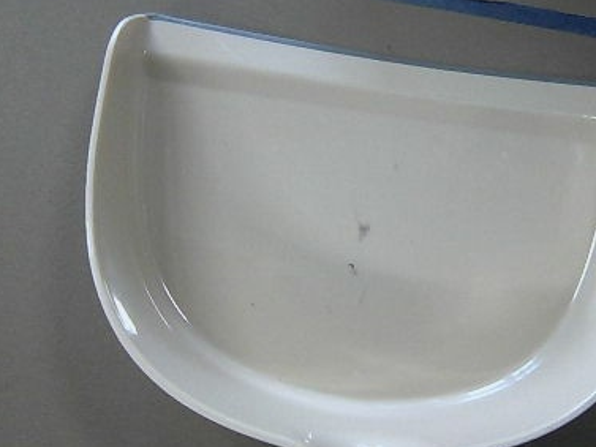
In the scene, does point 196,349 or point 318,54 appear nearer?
point 196,349

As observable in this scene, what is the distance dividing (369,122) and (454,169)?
0.043m

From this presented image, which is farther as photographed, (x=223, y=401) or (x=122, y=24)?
(x=122, y=24)

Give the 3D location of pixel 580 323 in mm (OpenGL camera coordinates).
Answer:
(121, -43, -305)

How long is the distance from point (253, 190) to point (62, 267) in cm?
8.4

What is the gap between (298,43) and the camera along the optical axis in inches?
12.97

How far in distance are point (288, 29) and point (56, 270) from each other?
0.144 metres

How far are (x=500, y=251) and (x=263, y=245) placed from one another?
103 mm

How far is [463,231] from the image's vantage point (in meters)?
0.316

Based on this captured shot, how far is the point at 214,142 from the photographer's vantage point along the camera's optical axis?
1.053 feet

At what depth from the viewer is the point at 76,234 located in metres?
0.314

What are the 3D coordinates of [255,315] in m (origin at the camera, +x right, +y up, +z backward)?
(-0.018, -0.038, -0.309)

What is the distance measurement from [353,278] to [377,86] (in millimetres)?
87

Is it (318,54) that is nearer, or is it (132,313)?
(132,313)

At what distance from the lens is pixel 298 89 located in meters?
0.325

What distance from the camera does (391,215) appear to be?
1.037ft

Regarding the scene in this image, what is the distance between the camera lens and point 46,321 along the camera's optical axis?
12.12 inches

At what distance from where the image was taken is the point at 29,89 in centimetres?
32.5

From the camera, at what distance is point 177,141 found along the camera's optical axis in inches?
12.63

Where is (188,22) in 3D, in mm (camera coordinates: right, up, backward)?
(-47, 88, -329)

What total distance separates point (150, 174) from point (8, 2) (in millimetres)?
98
